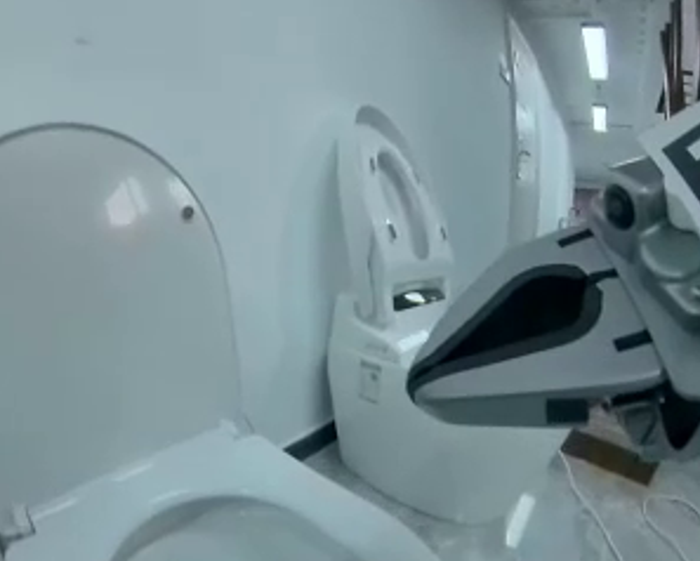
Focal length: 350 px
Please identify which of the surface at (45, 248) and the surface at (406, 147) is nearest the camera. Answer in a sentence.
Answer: That would be the surface at (45, 248).
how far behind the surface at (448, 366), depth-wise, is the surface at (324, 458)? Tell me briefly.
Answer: by 84.3 centimetres
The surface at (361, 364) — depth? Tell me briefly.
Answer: 86.2 centimetres, roughly.
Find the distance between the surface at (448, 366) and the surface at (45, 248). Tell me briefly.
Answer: About 36.5 centimetres, straight-line.
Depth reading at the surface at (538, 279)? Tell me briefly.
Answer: Approximately 17.5 centimetres.
